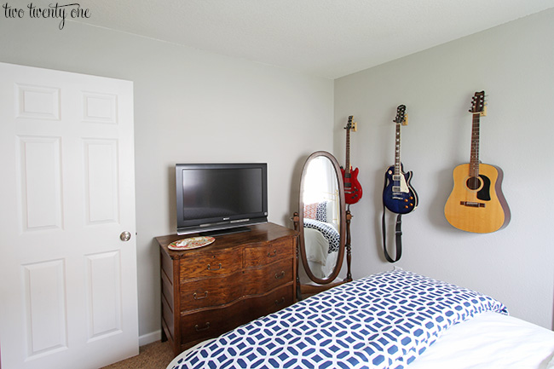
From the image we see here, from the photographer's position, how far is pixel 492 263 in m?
2.16

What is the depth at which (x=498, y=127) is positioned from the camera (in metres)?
2.09

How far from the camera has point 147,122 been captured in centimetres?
227

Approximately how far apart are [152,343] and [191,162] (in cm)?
150

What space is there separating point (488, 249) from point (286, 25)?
7.30 ft

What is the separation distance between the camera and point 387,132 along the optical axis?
284 centimetres

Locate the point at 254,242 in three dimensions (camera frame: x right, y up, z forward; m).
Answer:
(-0.17, -0.45, 2.22)

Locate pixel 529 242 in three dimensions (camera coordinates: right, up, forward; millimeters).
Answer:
(1732, -397, 1980)

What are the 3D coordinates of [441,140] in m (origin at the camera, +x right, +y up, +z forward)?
(1.37, 0.37, 2.40)

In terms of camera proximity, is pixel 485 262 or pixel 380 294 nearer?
pixel 380 294

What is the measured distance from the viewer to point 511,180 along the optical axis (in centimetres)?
204

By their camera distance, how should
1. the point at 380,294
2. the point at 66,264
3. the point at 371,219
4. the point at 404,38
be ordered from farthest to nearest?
the point at 371,219, the point at 404,38, the point at 66,264, the point at 380,294

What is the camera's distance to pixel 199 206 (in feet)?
7.64

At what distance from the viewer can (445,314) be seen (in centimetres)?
135

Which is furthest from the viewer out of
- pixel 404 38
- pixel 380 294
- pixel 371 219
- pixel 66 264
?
pixel 371 219

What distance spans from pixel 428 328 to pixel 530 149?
154 cm

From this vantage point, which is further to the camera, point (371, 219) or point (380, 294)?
point (371, 219)

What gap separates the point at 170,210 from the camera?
7.89ft

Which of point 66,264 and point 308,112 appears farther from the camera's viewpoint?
point 308,112

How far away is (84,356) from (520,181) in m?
3.21

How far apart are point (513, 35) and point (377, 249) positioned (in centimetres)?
206

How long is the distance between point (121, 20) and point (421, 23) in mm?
2089

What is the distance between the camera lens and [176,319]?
76.8 inches
